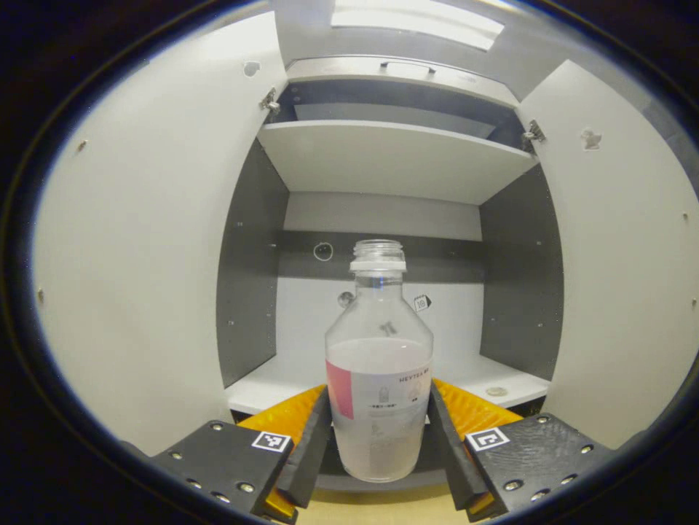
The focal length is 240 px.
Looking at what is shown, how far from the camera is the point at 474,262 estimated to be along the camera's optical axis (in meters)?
0.53

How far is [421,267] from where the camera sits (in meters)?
0.52

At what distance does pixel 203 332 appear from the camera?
21.7cm

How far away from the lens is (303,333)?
49.6cm

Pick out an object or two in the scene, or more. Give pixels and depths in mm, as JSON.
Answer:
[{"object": "cabinet", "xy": [386, 161], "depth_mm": 406}, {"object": "bottle", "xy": [378, 379], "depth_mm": 96}]

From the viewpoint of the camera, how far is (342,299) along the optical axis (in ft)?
1.67

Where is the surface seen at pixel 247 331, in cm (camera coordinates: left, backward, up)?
(17.4, -35.3, -13.0)

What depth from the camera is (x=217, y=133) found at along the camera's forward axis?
0.661ft

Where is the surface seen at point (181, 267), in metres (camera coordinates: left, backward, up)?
(0.168, -0.188, -0.004)

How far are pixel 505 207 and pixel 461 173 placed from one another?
140 millimetres

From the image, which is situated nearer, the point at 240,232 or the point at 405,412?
the point at 405,412

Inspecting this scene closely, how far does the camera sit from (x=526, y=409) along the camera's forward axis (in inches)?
9.47

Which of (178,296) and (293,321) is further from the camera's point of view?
(293,321)

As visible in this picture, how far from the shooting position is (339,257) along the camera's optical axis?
1.718 ft

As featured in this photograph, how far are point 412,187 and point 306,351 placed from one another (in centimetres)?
49.1

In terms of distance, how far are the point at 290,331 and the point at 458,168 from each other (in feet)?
1.75

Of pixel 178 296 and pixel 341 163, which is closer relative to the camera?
pixel 178 296

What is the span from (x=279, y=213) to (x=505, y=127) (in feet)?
1.89
